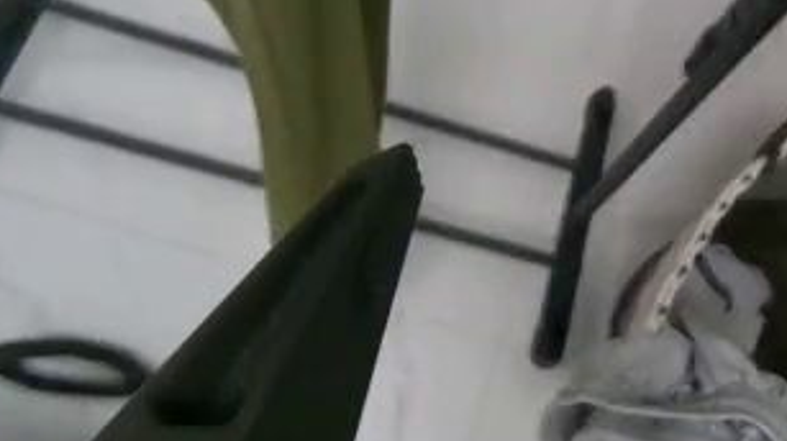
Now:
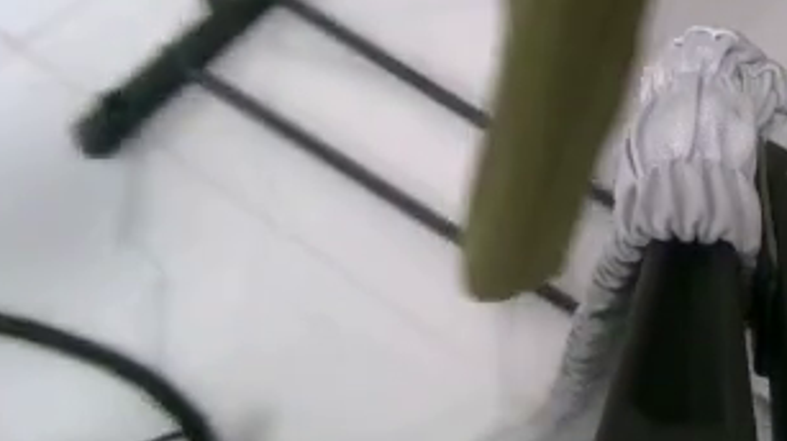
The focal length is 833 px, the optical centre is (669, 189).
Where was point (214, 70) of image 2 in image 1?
[2, 95]
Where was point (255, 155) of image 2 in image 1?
[78, 167]
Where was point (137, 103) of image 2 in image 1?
out of view
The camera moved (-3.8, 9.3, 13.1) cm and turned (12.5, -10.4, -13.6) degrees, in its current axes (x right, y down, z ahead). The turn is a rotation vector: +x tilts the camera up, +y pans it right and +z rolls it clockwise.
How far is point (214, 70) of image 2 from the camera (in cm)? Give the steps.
Match in image 1: (2, 95)
Lens distortion: too large to triangulate
Depth by eye ≈ 96.3 cm
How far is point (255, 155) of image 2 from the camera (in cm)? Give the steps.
Match in image 1: (78, 167)
Lens distortion: too large to triangulate
Depth by eye ≈ 93.5 cm
